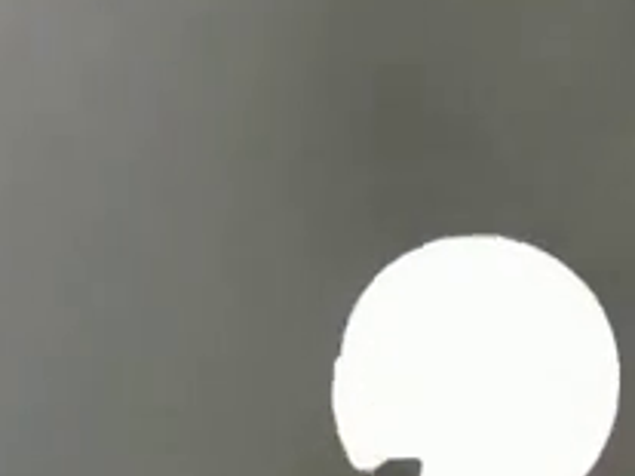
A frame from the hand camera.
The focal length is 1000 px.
**Question:** How much more remote from the camera is pixel (366, 62) than the white cap @ (473, 370)? Use cm. Return JSON.
**Answer:** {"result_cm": 11.0}

**Question:** Say the depth of pixel (400, 164). Use cm. Return JSON.
**Answer:** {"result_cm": 25.3}

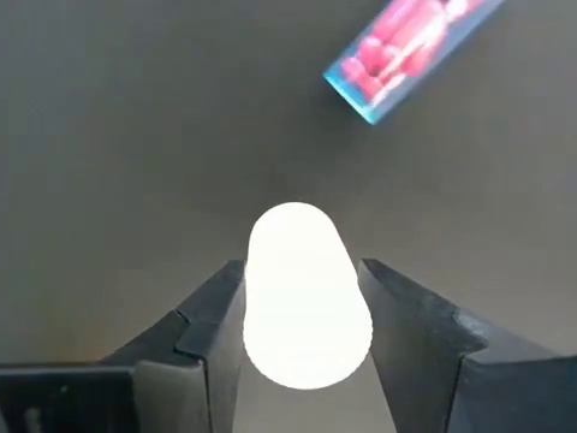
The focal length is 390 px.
**Question:** How much more remote from the camera is pixel (363, 384) than the white medicine bottle @ (302, 289)? Use cm. Return JSON.
**Answer:** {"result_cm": 7.4}

**Question:** Say the depth of the pink bottle @ (404, 48). Use cm. Return JSON.
**Answer:** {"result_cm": 11.2}

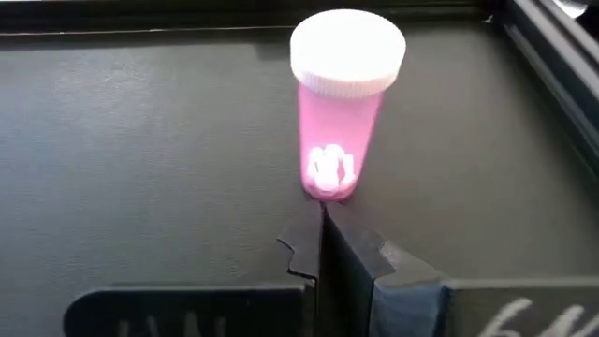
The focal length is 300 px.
**Question:** How much more remote from the camera is the black mat @ (140, 140) than the pink bottle @ (342, 103)? Use cm. Return JSON.
**Answer:** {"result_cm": 6.3}

**Question:** Say the depth of pixel (593, 133). Use cm. Return JSON.
**Answer:** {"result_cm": 12.1}

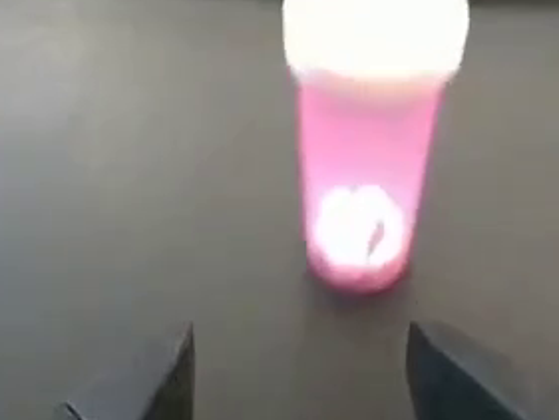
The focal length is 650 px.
**Question:** How much more remote from the camera is pixel (207, 136) than pixel (291, 267)? Use cm. Return JSON.
**Answer:** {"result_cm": 2.7}

**Question:** Say the depth of the white cap @ (374, 18). Use cm. Return JSON.
**Answer:** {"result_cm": 9.5}

